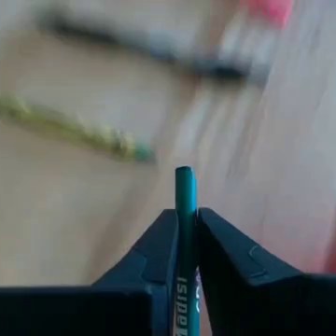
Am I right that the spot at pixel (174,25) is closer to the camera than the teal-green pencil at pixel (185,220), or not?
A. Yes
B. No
B
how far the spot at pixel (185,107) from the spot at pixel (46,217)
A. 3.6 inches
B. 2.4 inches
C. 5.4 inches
A
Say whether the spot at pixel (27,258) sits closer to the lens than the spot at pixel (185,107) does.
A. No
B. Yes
B
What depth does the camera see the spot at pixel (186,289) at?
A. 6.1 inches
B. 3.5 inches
B
